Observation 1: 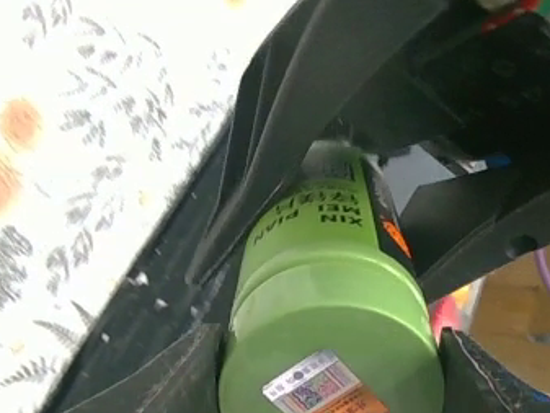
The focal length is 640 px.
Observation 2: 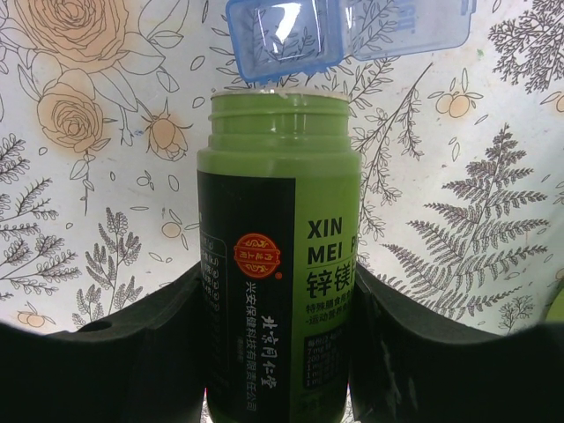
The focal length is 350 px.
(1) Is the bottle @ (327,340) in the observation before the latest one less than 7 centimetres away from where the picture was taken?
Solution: no
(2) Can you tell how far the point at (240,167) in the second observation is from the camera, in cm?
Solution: approximately 8 centimetres
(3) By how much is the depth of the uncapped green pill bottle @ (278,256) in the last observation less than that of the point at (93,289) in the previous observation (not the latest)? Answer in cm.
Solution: 33 centimetres
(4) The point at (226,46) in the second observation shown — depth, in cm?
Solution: approximately 14 centimetres
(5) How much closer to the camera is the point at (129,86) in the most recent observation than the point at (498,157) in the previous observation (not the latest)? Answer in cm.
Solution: 5 centimetres
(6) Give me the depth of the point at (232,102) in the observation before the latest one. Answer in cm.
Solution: approximately 53 centimetres
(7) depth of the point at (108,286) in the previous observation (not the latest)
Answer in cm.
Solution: approximately 43 centimetres
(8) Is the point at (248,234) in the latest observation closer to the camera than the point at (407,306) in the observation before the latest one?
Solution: yes
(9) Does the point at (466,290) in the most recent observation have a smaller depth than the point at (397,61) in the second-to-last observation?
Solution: no
